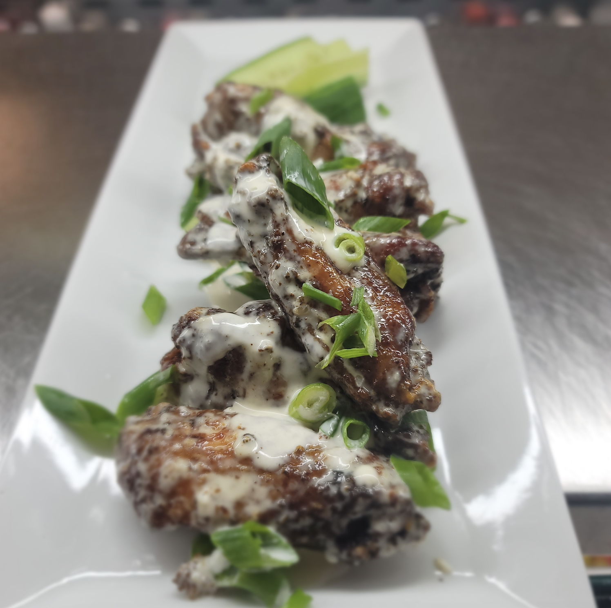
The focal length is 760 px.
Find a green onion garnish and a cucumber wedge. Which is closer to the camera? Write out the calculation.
Green onion garnish: pixel (304, 183), depth: about 22.6 cm
Cucumber wedge: pixel (278, 64), depth: about 39.4 cm
Compare the depths: 22.6 < 39.4
Closer: green onion garnish
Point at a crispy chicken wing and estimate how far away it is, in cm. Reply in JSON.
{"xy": [263, 482], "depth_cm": 20.0}
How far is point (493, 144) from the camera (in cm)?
40.2
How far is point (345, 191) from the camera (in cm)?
26.4
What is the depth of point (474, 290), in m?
0.265
